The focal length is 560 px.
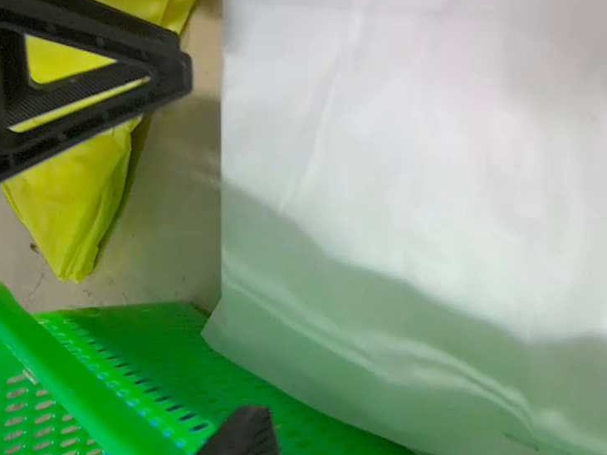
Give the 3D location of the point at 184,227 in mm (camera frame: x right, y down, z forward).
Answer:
(-63, -3, 356)

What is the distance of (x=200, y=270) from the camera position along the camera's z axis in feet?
1.14

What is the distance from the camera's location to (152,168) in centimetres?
37.2

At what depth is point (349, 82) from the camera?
0.22 metres

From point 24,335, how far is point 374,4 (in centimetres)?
17.4

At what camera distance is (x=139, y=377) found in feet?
0.84

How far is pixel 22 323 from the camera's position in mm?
260

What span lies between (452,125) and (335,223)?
71mm

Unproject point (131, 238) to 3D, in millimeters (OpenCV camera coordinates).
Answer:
(-102, 2, 401)

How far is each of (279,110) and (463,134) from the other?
0.341 feet

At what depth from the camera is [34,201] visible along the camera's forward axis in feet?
1.38

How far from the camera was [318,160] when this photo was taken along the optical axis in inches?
9.52

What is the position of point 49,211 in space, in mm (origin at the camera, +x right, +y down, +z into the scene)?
(-151, -14, 410)

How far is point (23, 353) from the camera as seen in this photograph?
0.800ft

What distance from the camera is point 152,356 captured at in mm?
276
